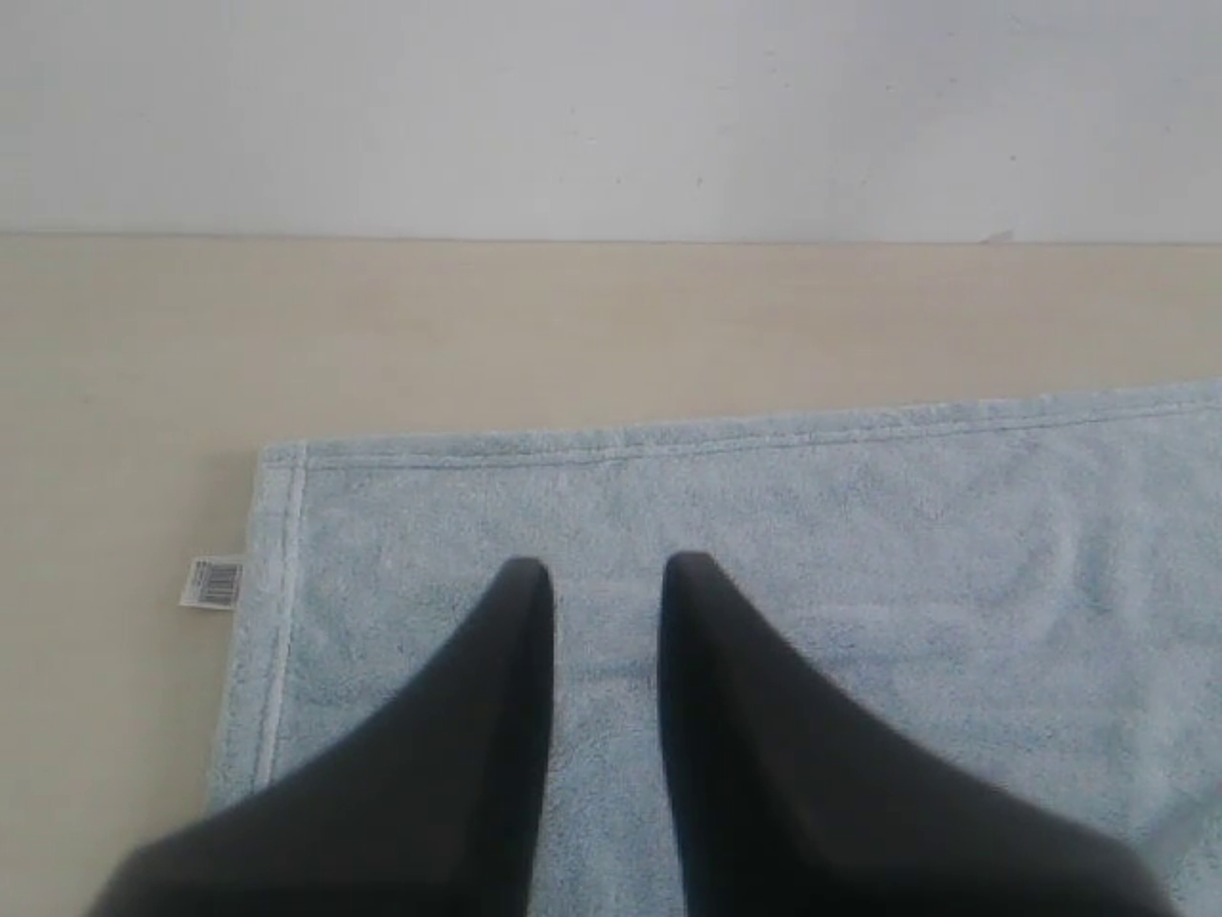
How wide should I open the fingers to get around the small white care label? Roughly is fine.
approx. 1 in
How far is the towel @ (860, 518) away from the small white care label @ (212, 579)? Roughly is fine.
approx. 11 in
